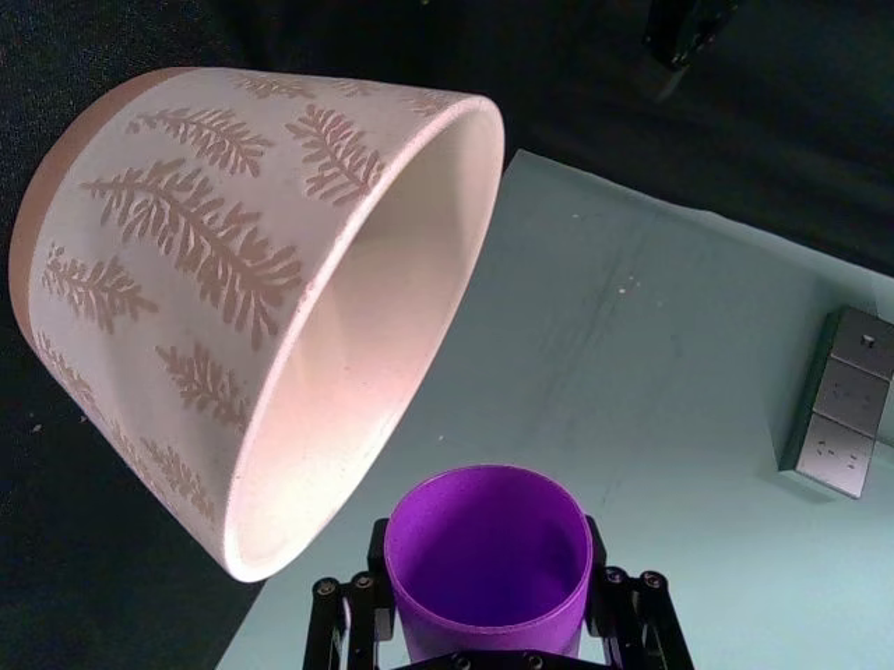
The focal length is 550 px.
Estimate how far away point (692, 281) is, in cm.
79.5
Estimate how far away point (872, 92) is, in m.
0.625
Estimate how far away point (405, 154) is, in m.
0.092
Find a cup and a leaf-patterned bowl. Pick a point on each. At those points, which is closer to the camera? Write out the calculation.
Cup: pixel (489, 543), depth ≈ 15.9 cm
Leaf-patterned bowl: pixel (243, 254), depth ≈ 8.7 cm
Comparison: 8.7 < 15.9
Closer: leaf-patterned bowl
